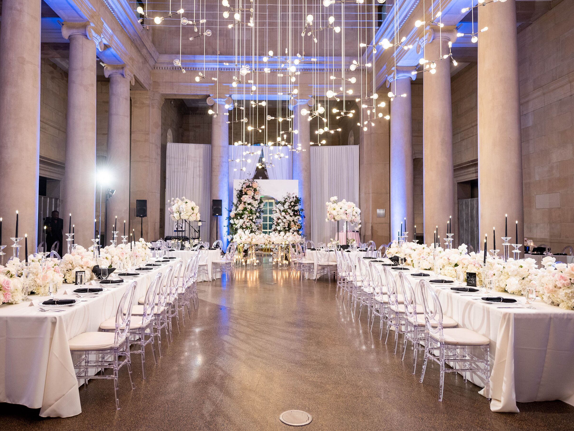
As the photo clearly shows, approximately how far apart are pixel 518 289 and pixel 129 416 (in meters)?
3.61

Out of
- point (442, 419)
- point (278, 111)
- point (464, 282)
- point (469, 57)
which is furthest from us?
point (278, 111)

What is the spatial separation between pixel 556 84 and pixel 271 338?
9.44 metres

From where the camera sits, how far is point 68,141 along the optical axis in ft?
31.2

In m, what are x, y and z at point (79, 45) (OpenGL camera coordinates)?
(-4.79, 3.93, -9.67)

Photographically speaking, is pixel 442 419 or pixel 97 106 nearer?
pixel 442 419

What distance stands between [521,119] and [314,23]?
7.65 meters

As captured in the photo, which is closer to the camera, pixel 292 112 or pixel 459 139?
pixel 459 139

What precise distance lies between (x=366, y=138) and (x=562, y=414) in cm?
1290

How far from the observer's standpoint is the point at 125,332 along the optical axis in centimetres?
374

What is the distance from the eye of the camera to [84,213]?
31.7 feet

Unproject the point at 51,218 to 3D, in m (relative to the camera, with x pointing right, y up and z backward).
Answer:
(-5.25, -0.07, -9.35)

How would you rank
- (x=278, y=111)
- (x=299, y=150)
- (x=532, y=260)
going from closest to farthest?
(x=532, y=260), (x=299, y=150), (x=278, y=111)

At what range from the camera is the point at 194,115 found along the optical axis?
22038 millimetres

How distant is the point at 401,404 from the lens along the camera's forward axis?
3.52m

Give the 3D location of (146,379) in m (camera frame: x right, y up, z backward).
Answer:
(-1.30, -1.52, -3.95)

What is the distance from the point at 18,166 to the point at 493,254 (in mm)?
7452

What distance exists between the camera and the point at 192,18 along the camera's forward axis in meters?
15.8

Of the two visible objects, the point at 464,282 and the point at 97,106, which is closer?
the point at 464,282

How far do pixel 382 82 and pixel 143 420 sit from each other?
13276mm

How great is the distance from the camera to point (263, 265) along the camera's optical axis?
1382cm

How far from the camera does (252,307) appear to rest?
283 inches

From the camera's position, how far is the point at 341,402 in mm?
3538
